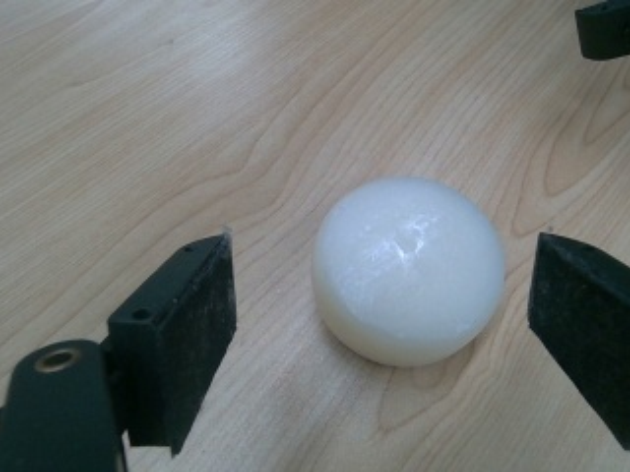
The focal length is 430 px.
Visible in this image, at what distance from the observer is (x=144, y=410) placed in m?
0.07

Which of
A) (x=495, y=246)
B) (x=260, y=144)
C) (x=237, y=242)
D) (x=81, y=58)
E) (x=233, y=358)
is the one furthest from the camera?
(x=81, y=58)

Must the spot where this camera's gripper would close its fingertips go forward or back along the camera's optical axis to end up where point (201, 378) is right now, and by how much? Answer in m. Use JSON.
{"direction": "back", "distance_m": 0.031}

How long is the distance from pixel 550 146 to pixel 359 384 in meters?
0.14

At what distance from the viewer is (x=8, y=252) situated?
0.613 ft

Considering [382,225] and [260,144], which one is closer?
[382,225]

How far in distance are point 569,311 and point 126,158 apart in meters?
0.20

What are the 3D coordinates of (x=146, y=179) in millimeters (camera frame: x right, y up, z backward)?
(-77, 26, -201)

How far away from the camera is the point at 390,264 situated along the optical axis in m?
0.13

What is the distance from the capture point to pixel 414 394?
150mm

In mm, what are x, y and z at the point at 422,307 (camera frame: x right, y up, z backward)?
(33, -22, -128)

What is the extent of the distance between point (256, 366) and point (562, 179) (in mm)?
157

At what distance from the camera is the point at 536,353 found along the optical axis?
15.4cm

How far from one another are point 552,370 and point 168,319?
5.58 inches

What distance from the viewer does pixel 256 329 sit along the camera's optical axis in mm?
165

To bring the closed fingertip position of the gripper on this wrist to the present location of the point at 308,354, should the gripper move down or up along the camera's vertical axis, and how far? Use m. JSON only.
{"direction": "down", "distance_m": 0.037}

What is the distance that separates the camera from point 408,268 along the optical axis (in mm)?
133

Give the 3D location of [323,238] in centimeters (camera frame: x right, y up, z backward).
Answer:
(0.3, -0.1, -14.5)

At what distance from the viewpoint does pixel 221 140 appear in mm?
210

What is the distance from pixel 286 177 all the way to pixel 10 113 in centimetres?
14.8

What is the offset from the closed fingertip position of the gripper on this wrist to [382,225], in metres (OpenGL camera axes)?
(0.007, 0.011, -0.028)

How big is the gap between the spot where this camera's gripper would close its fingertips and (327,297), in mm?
30

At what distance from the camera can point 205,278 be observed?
83 millimetres

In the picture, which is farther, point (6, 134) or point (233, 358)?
point (6, 134)

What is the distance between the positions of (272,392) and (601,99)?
21.4 centimetres

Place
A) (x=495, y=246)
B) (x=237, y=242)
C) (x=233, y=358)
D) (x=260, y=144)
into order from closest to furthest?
(x=495, y=246), (x=233, y=358), (x=237, y=242), (x=260, y=144)

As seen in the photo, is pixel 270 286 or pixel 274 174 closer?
pixel 270 286
